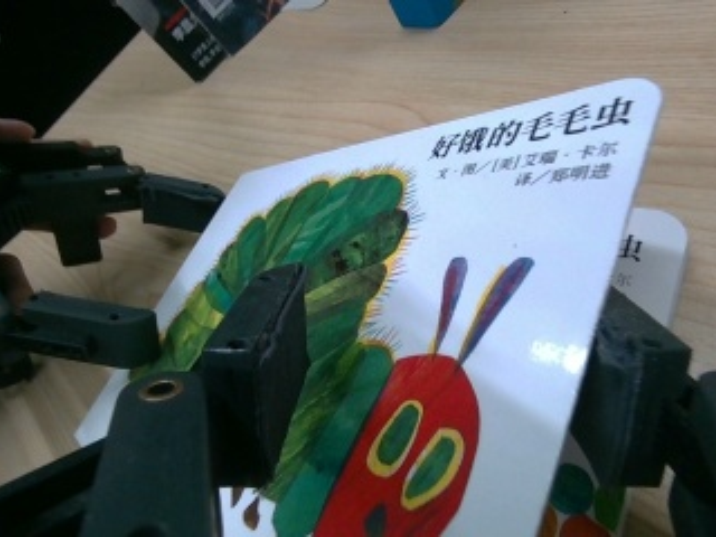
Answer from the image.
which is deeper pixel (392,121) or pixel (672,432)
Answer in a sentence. Ranking pixel (392,121) and pixel (672,432) by depth, the farther comes out as pixel (392,121).
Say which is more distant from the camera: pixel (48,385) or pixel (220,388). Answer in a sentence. Of pixel (48,385) and pixel (220,388), the one farther from the camera is pixel (48,385).
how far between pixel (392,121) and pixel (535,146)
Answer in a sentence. Taking depth into account, pixel (392,121) and pixel (535,146) are 120 mm apart.
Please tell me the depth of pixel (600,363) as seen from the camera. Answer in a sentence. The depth at pixel (600,363) is 70 mm.
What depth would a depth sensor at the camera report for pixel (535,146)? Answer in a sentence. Pixel (535,146) appears at a camera distance of 106 mm.
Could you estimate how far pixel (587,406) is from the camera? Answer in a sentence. Pixel (587,406) appears at a camera distance of 73 mm.
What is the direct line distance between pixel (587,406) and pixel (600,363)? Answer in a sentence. The distance of pixel (587,406) from pixel (600,363) is about 8 mm.
